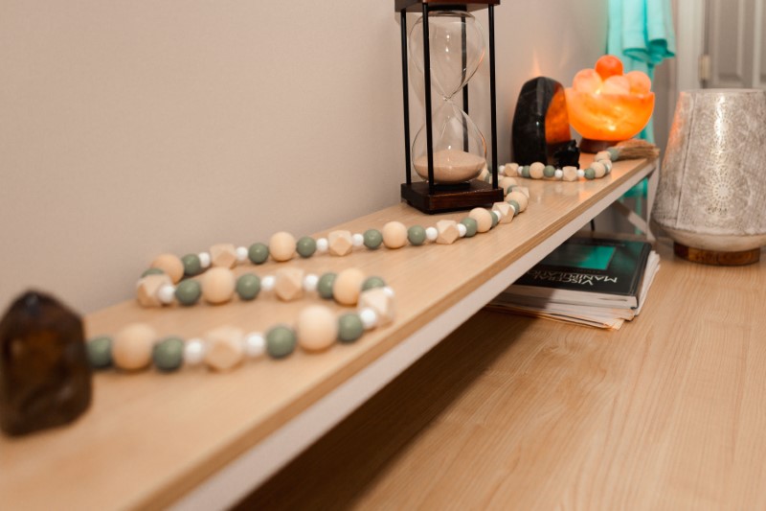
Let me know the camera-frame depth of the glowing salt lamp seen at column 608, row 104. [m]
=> 1.62 m
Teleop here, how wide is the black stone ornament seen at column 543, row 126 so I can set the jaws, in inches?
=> 3 in
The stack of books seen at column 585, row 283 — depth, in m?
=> 1.36 m
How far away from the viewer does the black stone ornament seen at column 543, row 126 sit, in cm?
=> 149 cm
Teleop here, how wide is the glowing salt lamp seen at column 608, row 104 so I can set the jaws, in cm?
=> 16 cm
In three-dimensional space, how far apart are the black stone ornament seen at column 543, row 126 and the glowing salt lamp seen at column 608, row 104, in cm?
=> 19 cm
